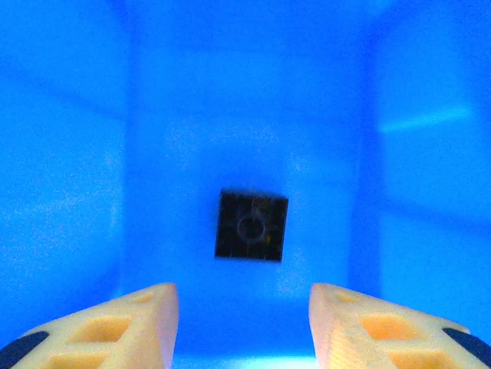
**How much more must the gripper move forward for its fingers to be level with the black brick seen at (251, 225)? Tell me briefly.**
Roughly 50 mm ahead of the tips.

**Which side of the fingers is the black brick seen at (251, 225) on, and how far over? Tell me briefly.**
Looks like 4 mm right.

